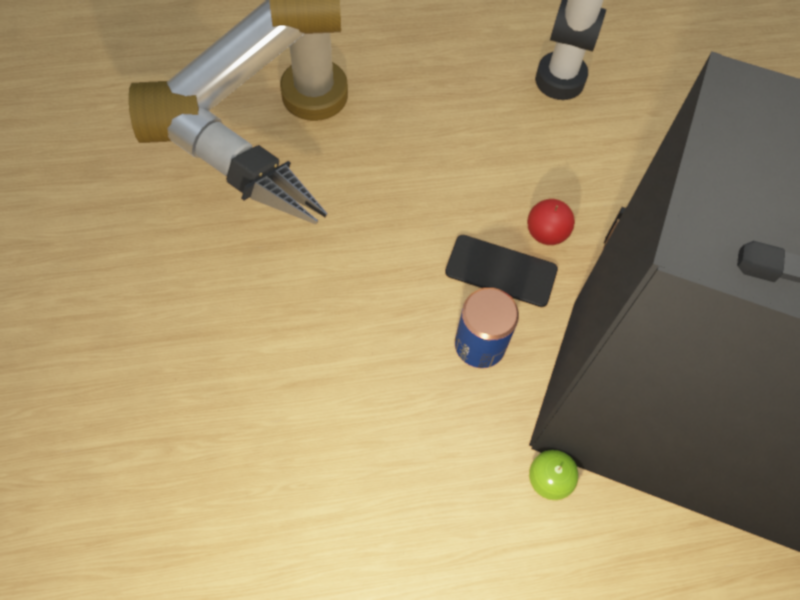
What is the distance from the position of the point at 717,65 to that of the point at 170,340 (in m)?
0.767

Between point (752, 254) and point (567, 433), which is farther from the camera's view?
point (567, 433)

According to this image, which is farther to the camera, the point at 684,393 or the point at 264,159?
the point at 264,159

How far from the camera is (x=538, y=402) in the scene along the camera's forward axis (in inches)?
41.05

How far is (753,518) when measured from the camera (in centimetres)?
92.5

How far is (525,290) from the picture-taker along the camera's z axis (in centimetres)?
111.0

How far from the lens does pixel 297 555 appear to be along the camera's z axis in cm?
94.3

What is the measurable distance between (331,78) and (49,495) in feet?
2.410

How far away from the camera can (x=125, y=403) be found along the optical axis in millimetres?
1021

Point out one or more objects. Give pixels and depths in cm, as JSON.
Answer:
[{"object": "can", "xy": [486, 327], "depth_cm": 96.9}, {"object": "phone", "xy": [502, 270], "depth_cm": 112.3}]

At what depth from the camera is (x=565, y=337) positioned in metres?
1.050

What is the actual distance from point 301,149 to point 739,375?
0.785 meters

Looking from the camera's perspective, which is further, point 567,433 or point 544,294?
point 544,294

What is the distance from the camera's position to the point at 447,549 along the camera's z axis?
0.952 metres

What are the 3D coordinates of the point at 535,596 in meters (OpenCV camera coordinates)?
(0.166, 0.364, 0.931)

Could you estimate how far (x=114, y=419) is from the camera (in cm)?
101.1

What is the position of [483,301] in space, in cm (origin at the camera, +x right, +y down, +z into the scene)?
(10.8, 0.2, 98.5)

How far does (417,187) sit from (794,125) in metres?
0.638
